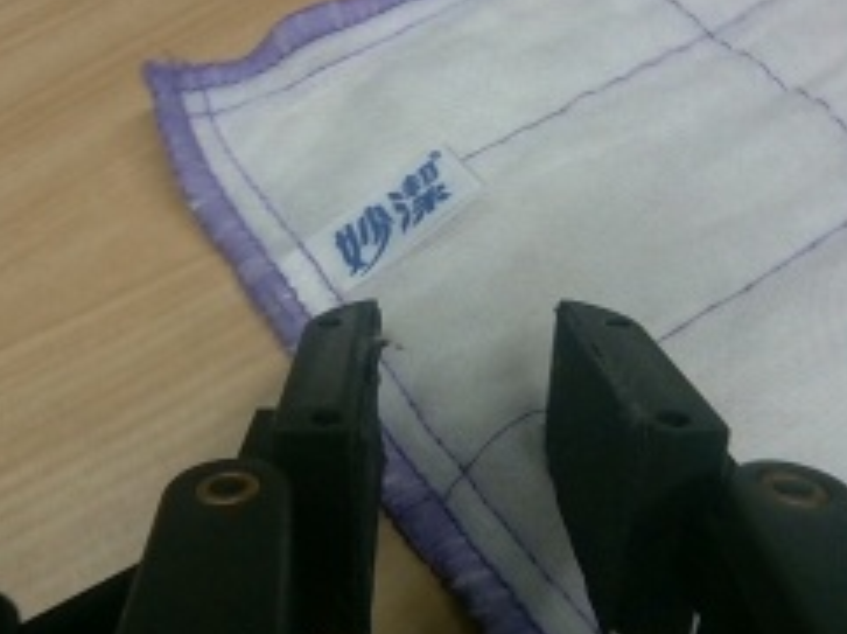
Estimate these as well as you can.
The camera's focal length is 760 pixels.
Suppose two grippers wait at opposite side edges of the image. Which one, left or right, has the longer reach to the cloth at pixel (764, 134)?
Answer: left
Laying a cloth over one half of the frame, right or left, which half leaves the part of the cloth at pixel (764, 134) covered?
Answer: right
